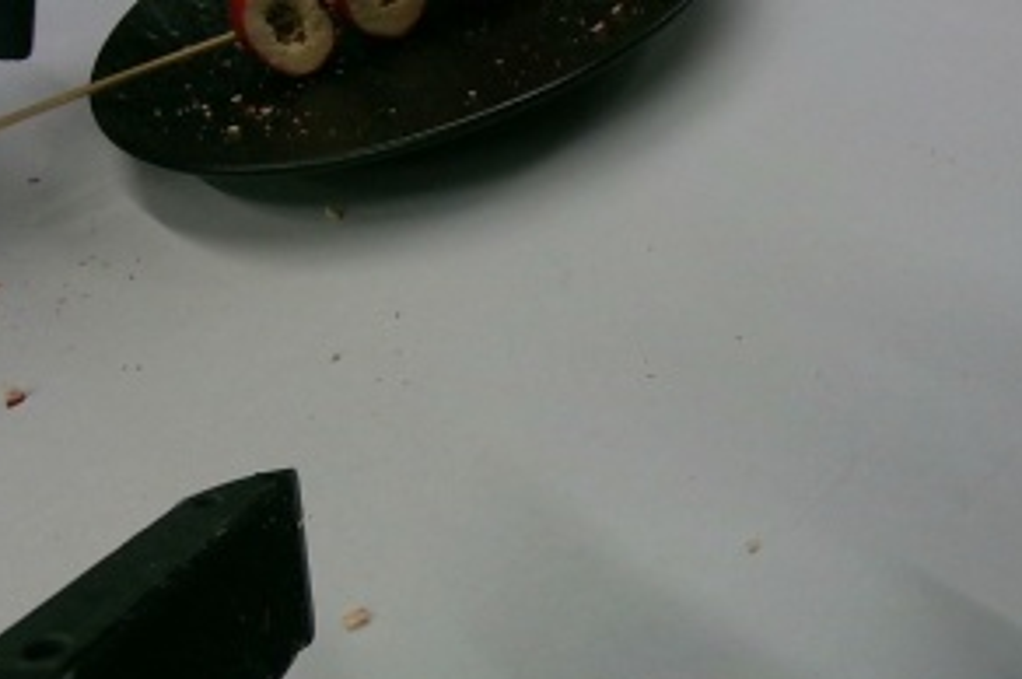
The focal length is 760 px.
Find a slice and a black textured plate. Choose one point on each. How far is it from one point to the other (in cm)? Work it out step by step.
Slice: at (292, 47), depth ≈ 22.4 cm
Black textured plate: at (208, 117), depth ≈ 22.0 cm
Offset across the image ≈ 3.2 cm
Depth offset = 22.4 - 22.0 = 0.4 cm
Distance = sqrt(offset across the image^2 + depth offset^2) = sqrt(3.2^2 + 0.4^2) = 3.2 cm
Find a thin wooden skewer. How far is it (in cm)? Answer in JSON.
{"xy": [208, 43], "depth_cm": 24.7}
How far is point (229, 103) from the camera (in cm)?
22.7
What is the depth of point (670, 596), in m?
0.122
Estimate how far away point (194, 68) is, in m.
0.242
